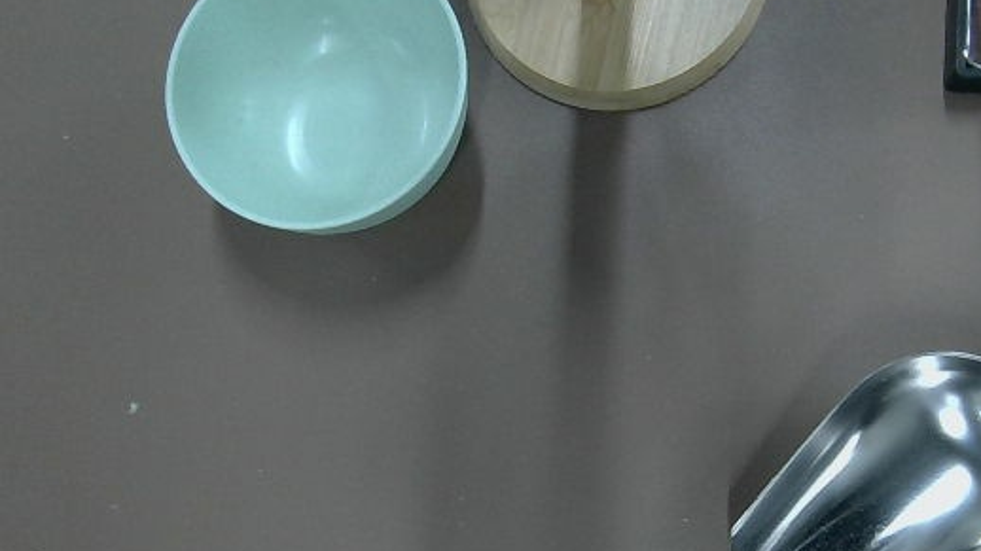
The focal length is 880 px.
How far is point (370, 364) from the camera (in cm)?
42.4
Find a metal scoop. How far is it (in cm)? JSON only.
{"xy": [928, 487], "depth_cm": 37.8}
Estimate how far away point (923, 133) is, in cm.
41.5
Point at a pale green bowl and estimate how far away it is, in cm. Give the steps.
Pixel: (317, 82)
Edge pixels: (167, 86), (464, 86)
Size in pixels = 464 - 167 = 297 px
Actual size ≈ 13.1 cm
Depth = focal length * actual size / size in pixels = 880 * 13.1 / 297 = 38.8 cm
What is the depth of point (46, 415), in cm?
43.4
